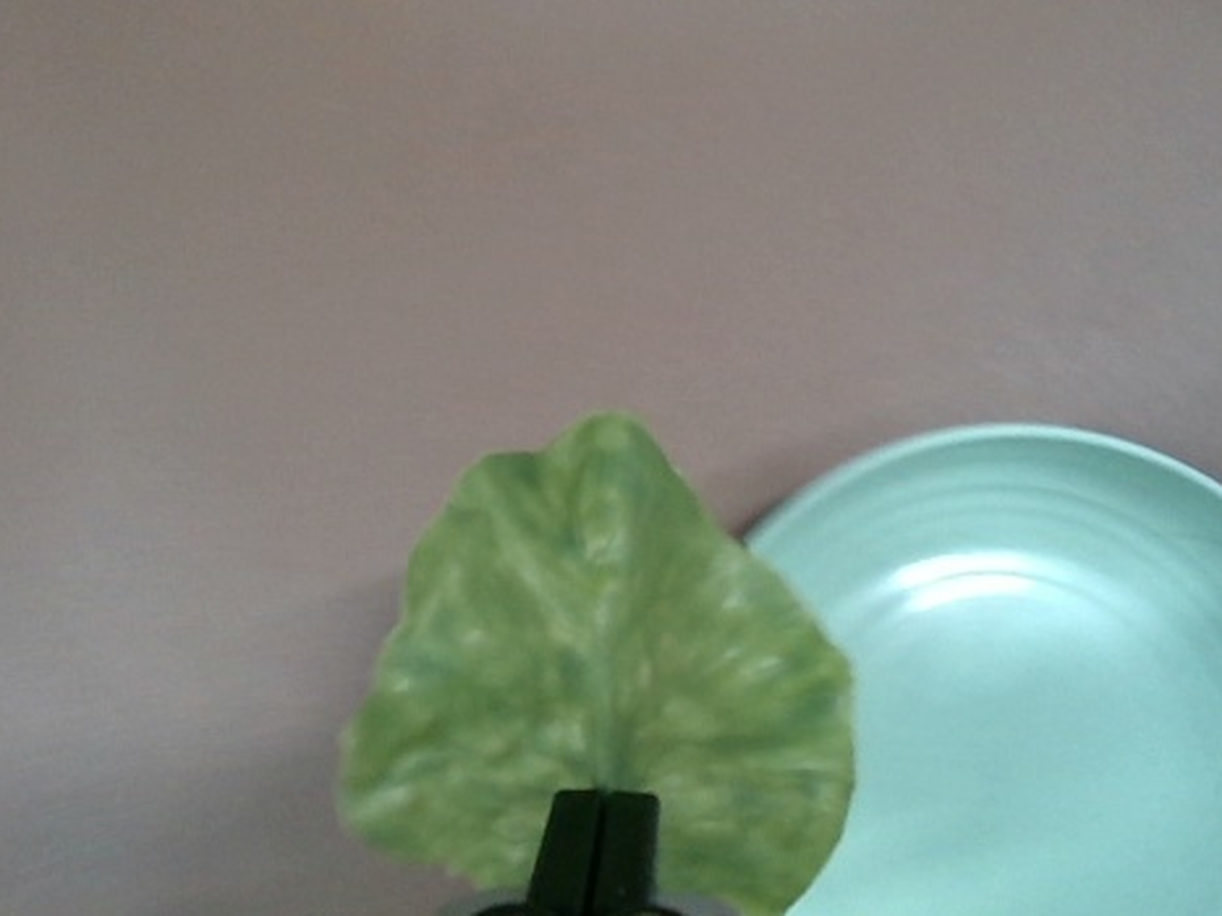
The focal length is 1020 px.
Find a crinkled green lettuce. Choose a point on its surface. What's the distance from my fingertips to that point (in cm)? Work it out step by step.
Where the fingertips would meet: pixel (604, 881), depth ≈ 16.4 cm
Crinkled green lettuce: pixel (587, 642), depth ≈ 18.1 cm
Ahead = object depth - fingertip depth = 18.1 - 16.4 = 1.7 cm
Right of the fingertips ≈ -0.4 cm
Down from the fingertips ≈ -3.7 cm
Distance = √(ahead² + right² + down²) = √(1.7² + (-0.4)² + (-3.7)²) = 4.1 cm
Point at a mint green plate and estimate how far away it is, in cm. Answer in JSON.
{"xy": [1126, 825], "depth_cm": 26.9}
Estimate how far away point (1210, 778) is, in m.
0.270
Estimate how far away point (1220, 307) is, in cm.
29.0
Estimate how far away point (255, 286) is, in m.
0.287
